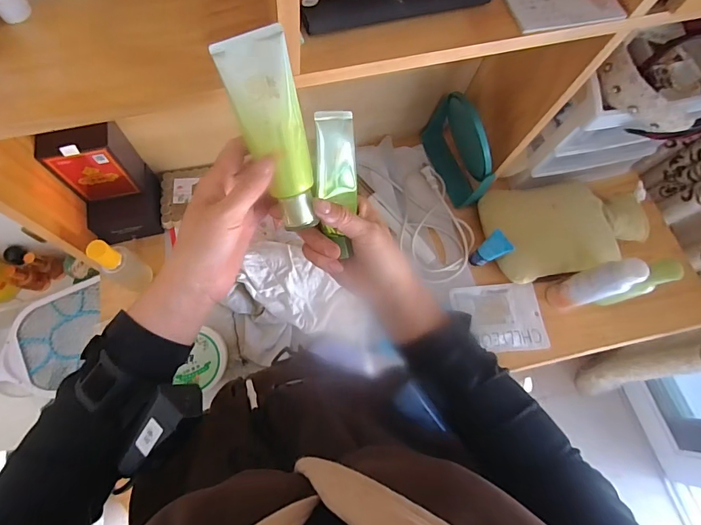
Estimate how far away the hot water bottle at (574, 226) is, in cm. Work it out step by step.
Edges: (481, 227), (643, 192)
True size ≈ 27.2 cm
Apparent size = √((643 - 481)² + (227 - 192)²) = 166 px
Focal length ≈ 410 px
Depth = focal length × true size / apparent size = 410 × 27.2 / 166 = 67.2 cm
